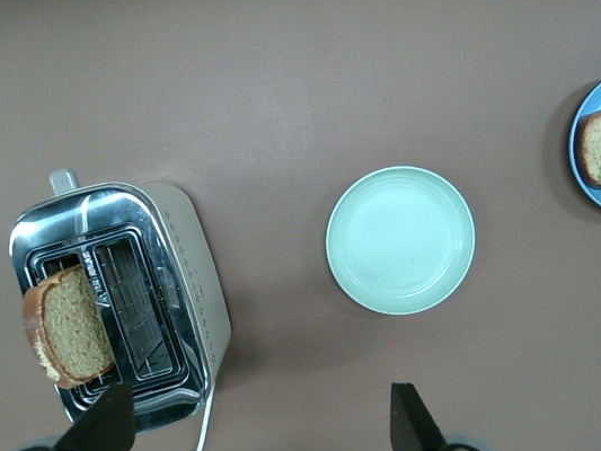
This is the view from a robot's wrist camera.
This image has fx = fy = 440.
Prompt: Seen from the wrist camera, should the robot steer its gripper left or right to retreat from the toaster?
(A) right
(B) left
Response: A

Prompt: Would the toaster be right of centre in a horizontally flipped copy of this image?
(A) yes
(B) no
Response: A

